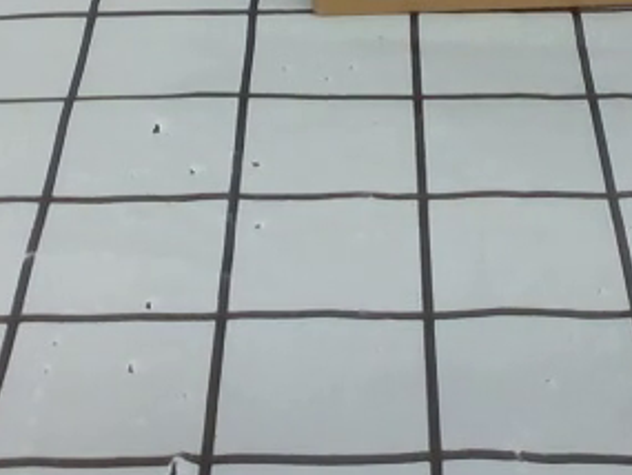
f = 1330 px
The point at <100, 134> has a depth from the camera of 36.9cm.
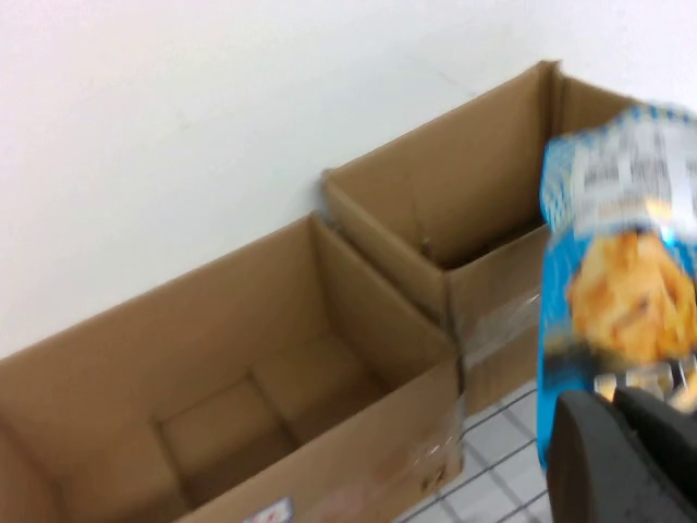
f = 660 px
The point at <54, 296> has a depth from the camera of 50.4cm.
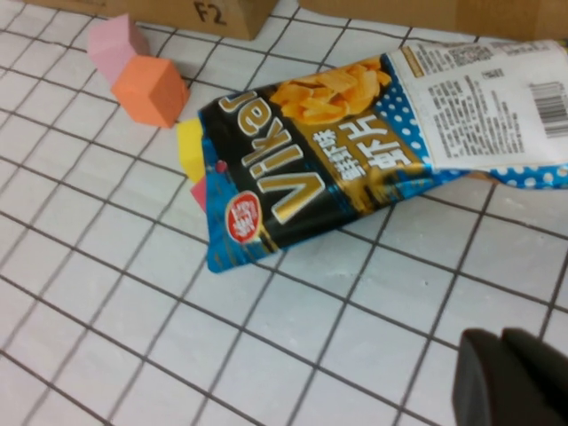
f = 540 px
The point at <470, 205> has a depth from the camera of 30.7cm.
